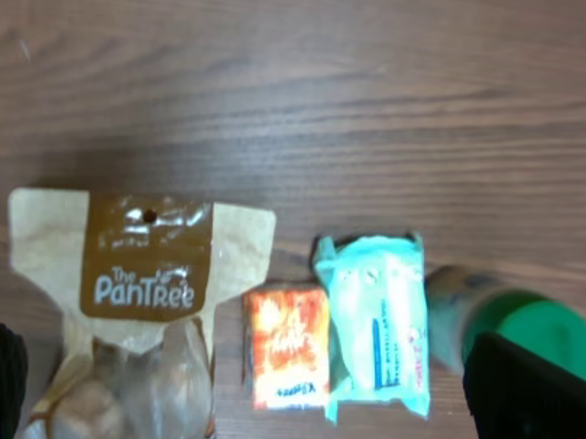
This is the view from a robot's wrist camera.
- Figure out the distance from the fingertips to the brown Pantree pouch @ (138,261).
a: 169 mm
b: 54 mm
c: 95 mm
d: 300 mm
- a
